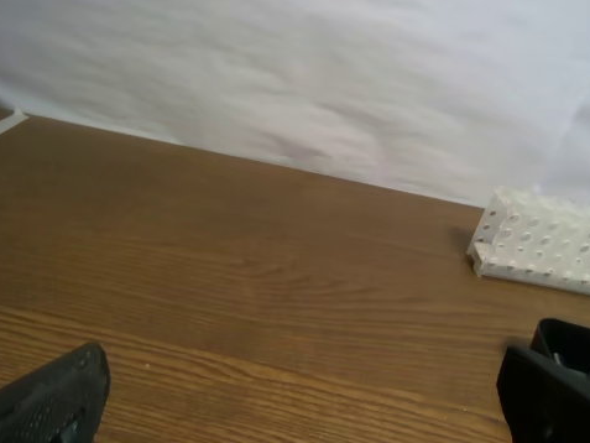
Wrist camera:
Q: Left or right of the gripper: the rack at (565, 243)?
A: right
Q: distance camera the rack
Give it in centimetres. Digits only.
A: 43.8
